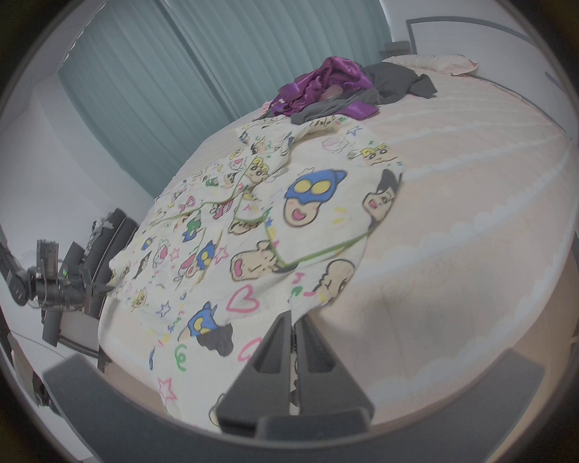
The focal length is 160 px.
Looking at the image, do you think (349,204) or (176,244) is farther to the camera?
(176,244)

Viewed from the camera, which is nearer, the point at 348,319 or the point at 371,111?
the point at 348,319

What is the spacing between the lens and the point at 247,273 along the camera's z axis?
12.2 centimetres

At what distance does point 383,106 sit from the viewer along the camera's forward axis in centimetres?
25.1

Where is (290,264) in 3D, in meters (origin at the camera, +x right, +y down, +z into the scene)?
(0.001, 0.023, 0.111)

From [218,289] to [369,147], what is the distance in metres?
0.22

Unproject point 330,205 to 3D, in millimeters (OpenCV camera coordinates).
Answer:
(31, -20, 115)

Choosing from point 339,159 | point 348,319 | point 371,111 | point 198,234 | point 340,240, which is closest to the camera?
point 348,319

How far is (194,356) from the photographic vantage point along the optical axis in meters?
0.09

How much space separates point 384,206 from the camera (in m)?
0.11

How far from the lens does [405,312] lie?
2.85 inches

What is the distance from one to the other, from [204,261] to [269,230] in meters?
0.10

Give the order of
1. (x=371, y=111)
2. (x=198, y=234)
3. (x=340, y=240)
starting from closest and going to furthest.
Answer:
1. (x=340, y=240)
2. (x=198, y=234)
3. (x=371, y=111)

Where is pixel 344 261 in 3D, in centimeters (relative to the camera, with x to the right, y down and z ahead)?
(3.8, 2.1, 10.3)

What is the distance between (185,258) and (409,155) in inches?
12.01

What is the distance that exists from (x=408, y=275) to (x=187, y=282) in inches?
8.11

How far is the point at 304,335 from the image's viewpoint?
2.64 inches

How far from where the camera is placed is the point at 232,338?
9.6 cm

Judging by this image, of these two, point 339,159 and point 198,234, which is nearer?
point 339,159

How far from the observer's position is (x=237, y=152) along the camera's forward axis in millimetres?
363

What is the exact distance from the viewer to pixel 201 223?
0.709 ft

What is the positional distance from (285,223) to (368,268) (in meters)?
0.07

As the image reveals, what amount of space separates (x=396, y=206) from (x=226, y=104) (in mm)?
1675
